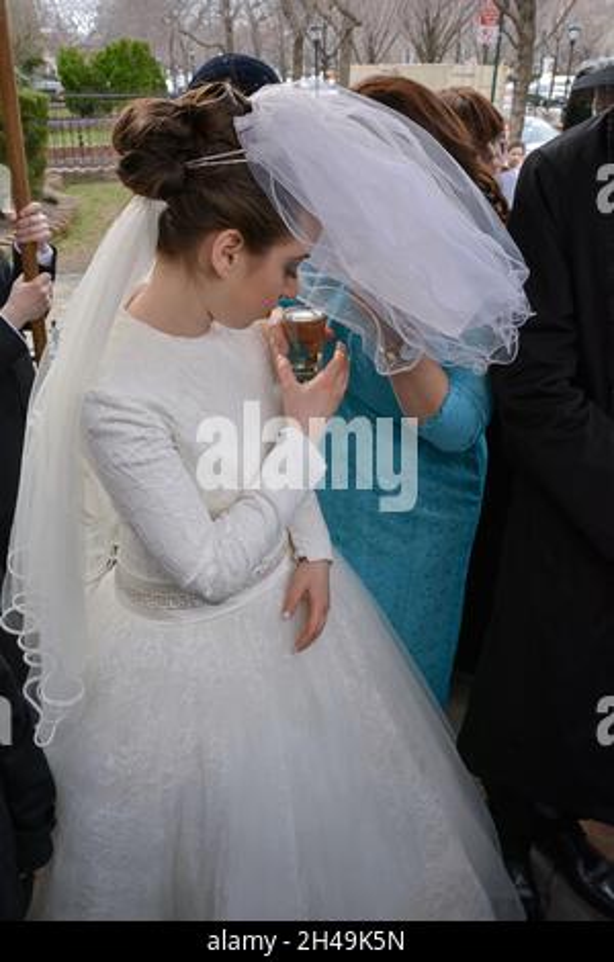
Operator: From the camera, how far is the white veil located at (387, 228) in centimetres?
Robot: 174
